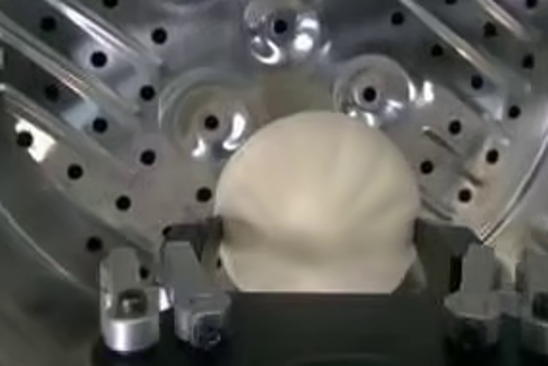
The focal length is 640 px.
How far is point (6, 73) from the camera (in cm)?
26.7
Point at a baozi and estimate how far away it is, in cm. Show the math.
Location: (315, 204)
Opposite edges: (213, 202), (418, 202)
Span in pixels = 418 − 213 = 205 px
Real span ≈ 7.8 cm
Depth = focal length × real span / span in pixels = 640 × 7.8 / 205 = 24.4 cm
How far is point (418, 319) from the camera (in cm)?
15.7
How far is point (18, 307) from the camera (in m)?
0.23
